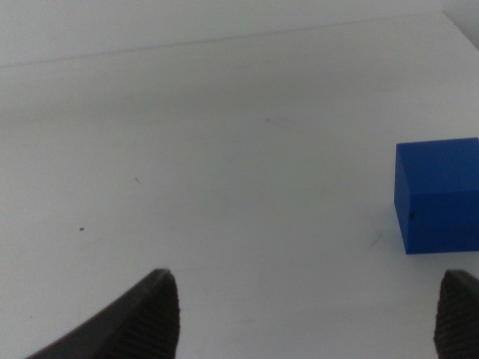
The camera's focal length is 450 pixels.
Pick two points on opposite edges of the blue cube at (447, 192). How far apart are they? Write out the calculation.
True size ~ 7.0 cm
Opposite edges: (445, 140), (451, 251)
Size in the image = sqrt((451 - 445)**2 + (251 - 140)**2) = 111 px
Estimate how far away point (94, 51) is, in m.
0.619
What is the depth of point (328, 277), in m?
0.280
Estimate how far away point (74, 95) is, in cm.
52.7
